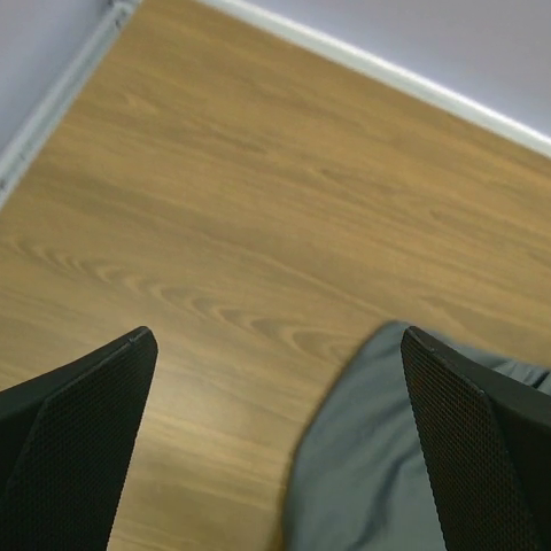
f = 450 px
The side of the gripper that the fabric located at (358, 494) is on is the right.
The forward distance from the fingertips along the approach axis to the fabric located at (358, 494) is 0.8 centimetres.
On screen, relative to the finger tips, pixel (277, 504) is lower.
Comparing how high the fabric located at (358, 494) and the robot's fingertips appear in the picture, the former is lower.
